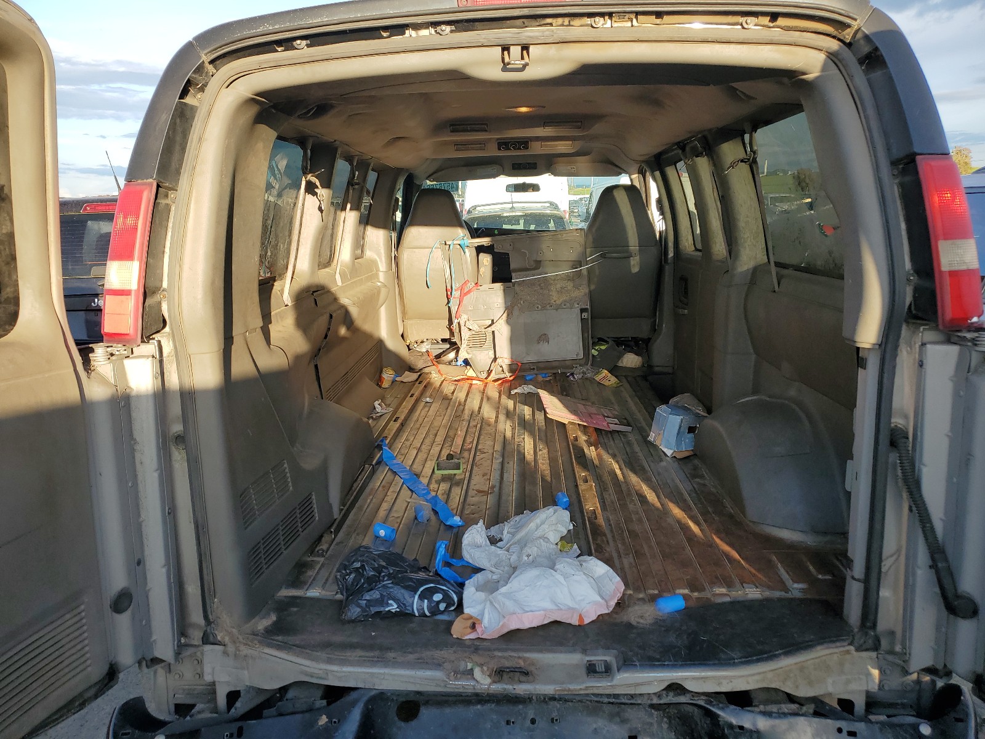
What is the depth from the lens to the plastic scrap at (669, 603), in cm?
186.7
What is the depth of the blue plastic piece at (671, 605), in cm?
186.7
